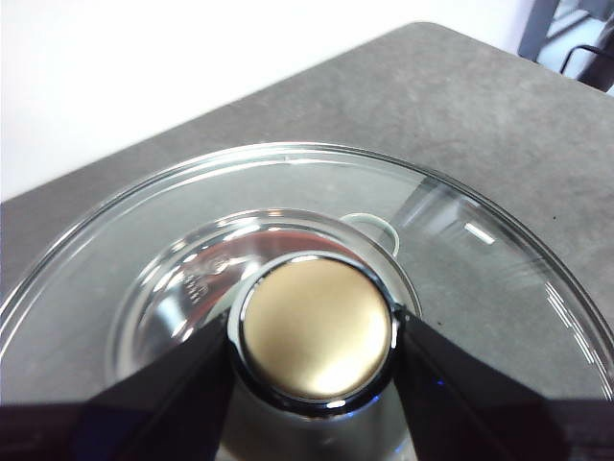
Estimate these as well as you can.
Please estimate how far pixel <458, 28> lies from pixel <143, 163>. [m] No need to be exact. 0.92
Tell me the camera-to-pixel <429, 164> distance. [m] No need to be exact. 0.68
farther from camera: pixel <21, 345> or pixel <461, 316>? pixel <461, 316>
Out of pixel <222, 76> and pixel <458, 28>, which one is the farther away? pixel <458, 28>
